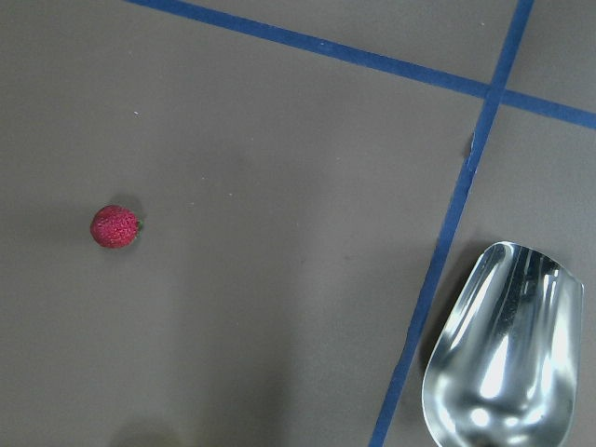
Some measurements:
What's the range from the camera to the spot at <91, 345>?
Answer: The camera is 33.5 centimeters from the spot at <91, 345>.
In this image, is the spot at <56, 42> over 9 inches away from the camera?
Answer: Yep.
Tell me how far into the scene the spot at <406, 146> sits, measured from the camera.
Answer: Roughly 30.0 centimeters.
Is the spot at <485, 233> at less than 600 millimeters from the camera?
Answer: Yep.
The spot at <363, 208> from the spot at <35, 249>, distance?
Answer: They're about 25.2 centimeters apart.
